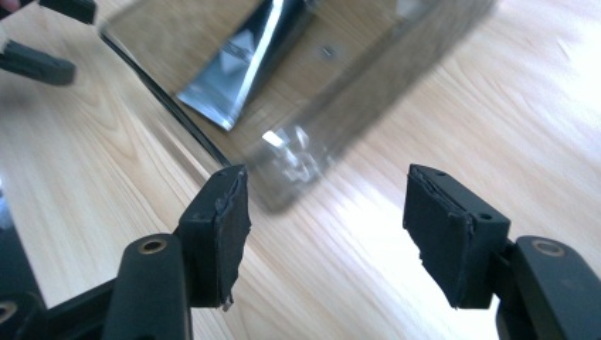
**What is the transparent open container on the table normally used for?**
Holding or storing items

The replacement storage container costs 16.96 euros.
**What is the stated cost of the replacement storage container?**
The replacement storage container costs 16.96 euros.

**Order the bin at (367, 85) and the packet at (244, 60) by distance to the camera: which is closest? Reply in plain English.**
The bin.

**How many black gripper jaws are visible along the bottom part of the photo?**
Two jaws

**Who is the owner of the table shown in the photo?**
The photo does not show who owns the table, so I cannot tell.

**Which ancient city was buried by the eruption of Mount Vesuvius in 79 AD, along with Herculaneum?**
Pompeii

